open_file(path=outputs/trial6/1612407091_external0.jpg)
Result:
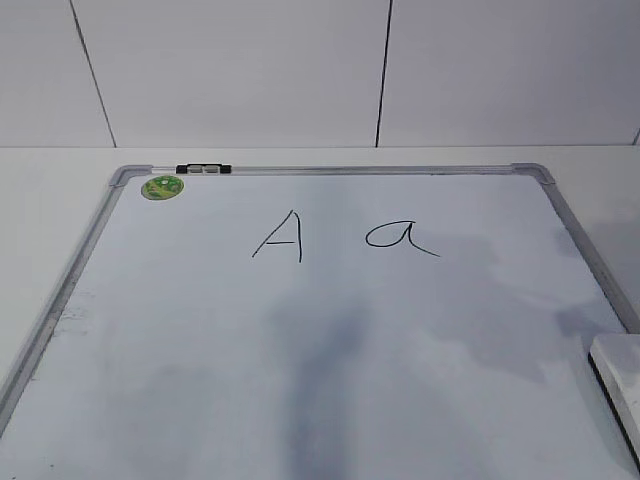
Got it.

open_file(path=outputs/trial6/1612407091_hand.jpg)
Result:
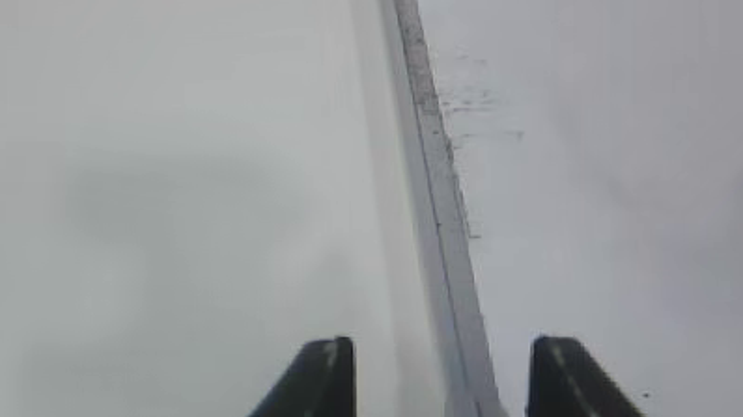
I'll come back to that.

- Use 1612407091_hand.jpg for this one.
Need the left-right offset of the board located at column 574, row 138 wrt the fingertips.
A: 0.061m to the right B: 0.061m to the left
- A
